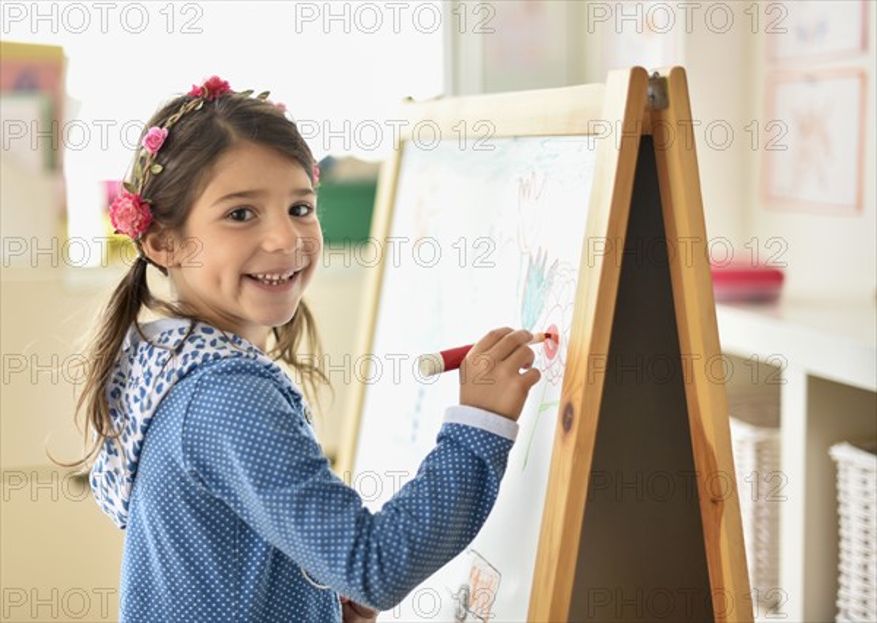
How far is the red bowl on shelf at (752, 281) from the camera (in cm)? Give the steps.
Opposite edges: (712, 281), (784, 283)
Actual span ≈ 12.4 cm
Span in pixels = √((784 − 712)² + (283 − 281)²) = 72 px
Focal length ≈ 1150 px
Distance from the camera = focal length × actual span / span in pixels = 1150 × 12.4 / 72 = 198.1 cm
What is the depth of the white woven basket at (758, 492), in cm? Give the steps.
Opposite edges: (753, 399), (765, 613)
Actual span ≈ 38.1 cm
Span in pixels = √((765 − 753)² + (613 − 399)²) = 214 px
Distance from the camera = focal length × actual span / span in pixels = 1150 × 38.1 / 214 = 204.7 cm
